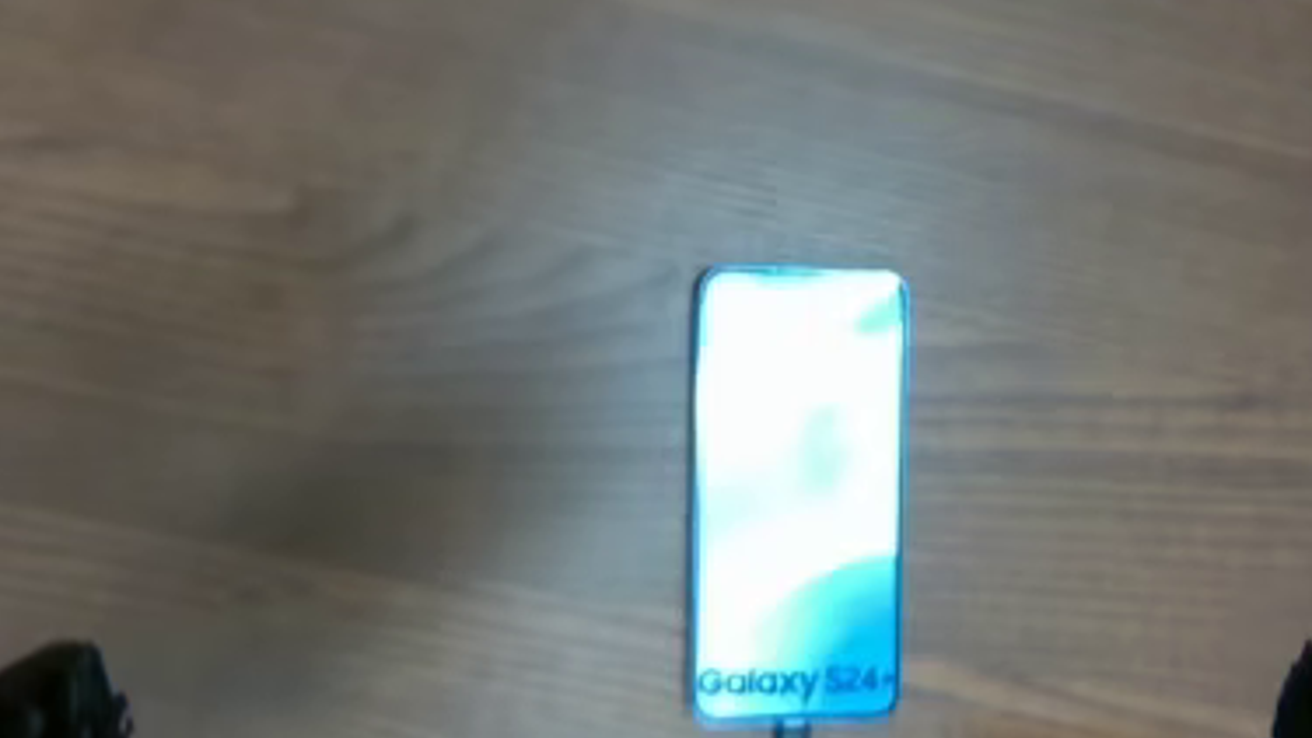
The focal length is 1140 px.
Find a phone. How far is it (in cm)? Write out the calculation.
Location: (799, 327)
Opposite edges: (793, 717), (803, 265)
Size in the image = √((803 − 793)² + (717 − 265)²) = 452 px
Actual size ≈ 15.8 cm
Depth = focal length × actual size / size in the image = 1140 × 15.8 / 452 = 39.8 cm
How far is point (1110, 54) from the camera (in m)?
0.432
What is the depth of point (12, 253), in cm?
37.1
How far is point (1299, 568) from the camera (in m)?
0.437
